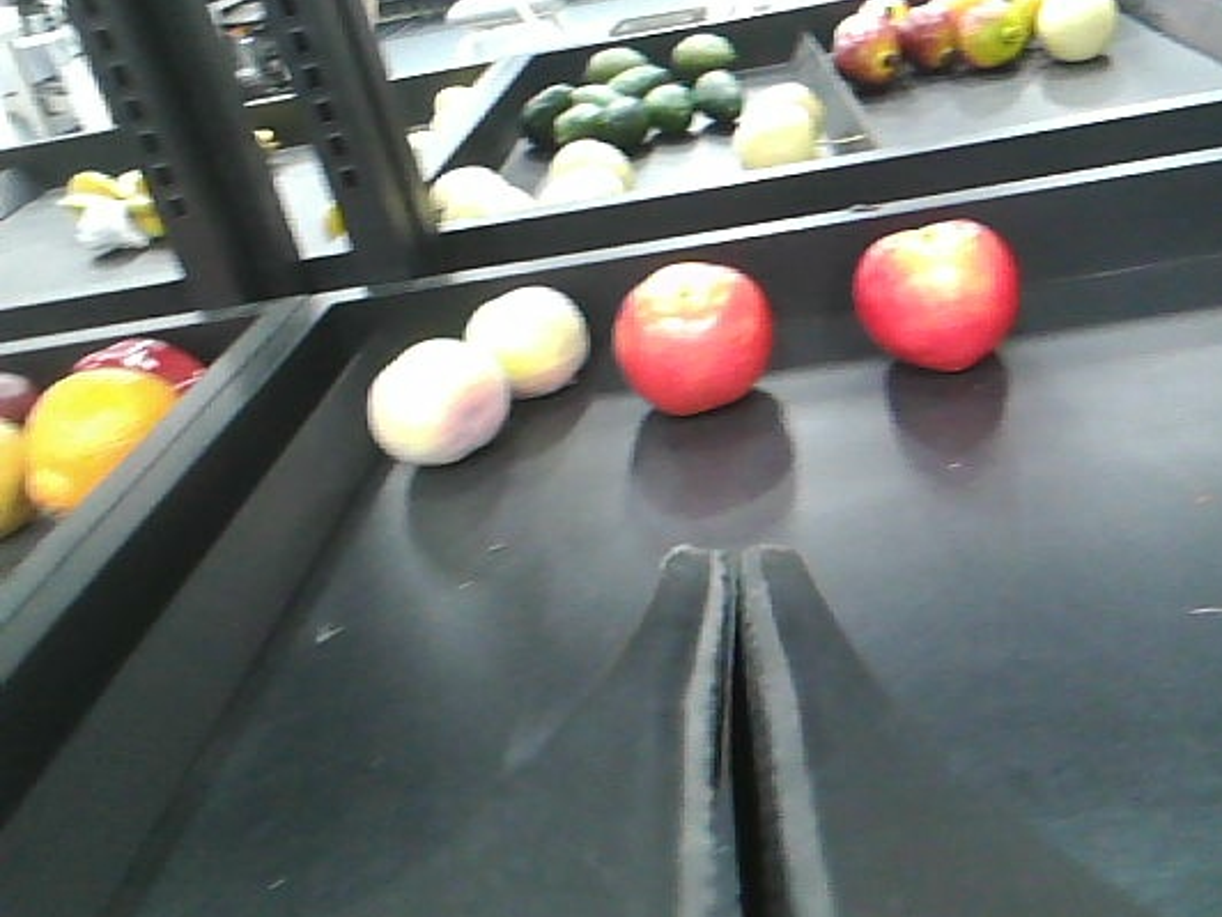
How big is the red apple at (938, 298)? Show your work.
Physical size ≈ 9.9 cm
Edge pixels: (860, 318), (1019, 278)
Size in the image = √((1019 − 860)² + (318 − 278)²) = 164 px
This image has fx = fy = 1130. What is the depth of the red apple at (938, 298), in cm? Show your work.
Distance = focal length × physical size / size in the image = 1130 × 9.9 / 164 = 68.2 cm
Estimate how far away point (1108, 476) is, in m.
0.58
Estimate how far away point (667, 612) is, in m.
0.10
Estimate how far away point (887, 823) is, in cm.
6.9
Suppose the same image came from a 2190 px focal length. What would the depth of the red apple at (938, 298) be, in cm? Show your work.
Distance = focal length × physical size / size in the image = 2190 × 9.9 / 164 = 132.2 cm
